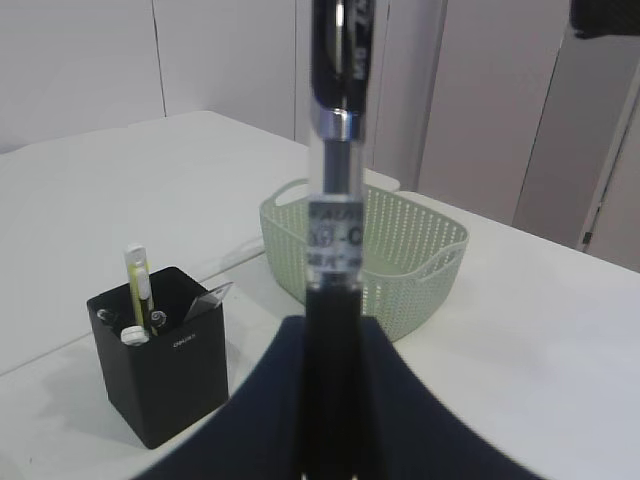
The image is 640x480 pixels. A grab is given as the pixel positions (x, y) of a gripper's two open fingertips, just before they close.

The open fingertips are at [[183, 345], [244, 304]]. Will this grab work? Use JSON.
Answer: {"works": false, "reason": "off_balance"}

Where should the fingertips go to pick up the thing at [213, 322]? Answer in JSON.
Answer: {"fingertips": [[73, 299], [189, 263]]}

